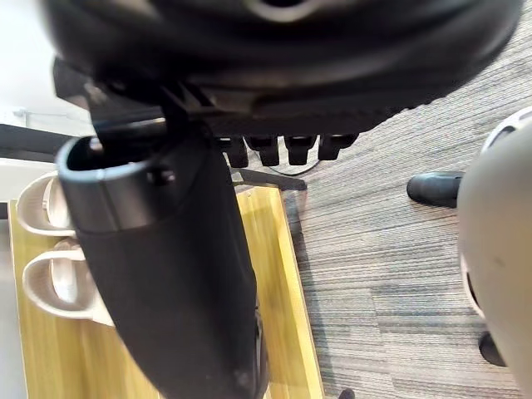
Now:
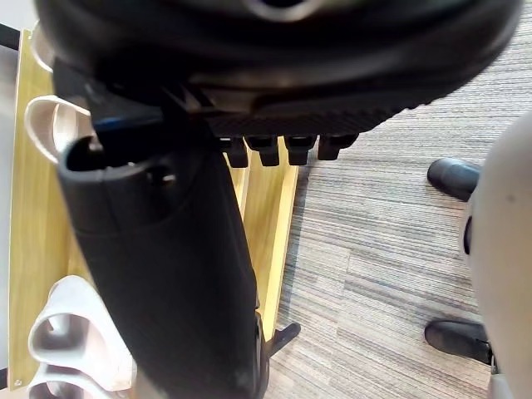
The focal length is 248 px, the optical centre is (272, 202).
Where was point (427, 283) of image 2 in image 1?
[459, 298]
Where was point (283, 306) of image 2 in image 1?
[326, 373]
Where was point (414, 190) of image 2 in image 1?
[403, 212]
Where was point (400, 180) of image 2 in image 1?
[386, 207]
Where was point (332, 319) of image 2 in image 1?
[382, 371]
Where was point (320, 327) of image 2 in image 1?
[374, 385]
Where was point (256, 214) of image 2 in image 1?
[265, 285]
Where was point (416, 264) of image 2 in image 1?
[439, 283]
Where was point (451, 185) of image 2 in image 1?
[434, 197]
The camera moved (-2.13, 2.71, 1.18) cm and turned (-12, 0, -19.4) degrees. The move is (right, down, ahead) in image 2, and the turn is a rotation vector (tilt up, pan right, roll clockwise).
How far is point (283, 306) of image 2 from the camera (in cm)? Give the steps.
In image 1: (326, 373)
Lens distortion: small
Without the rotation = (326, 373) rotated by (12, 0, 19.4) degrees = (275, 313)
Shift in x = 275 - 283 = -8 px, too small to triangulate
Estimated depth ≈ 69.3 cm
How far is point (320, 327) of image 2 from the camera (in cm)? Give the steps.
In image 1: (374, 385)
Lens distortion: small
Without the rotation = (374, 385) rotated by (12, 0, 19.4) degrees = (311, 335)
Shift in x = 311 - 320 = -9 px, too small to triangulate
Estimated depth ≈ 63.0 cm
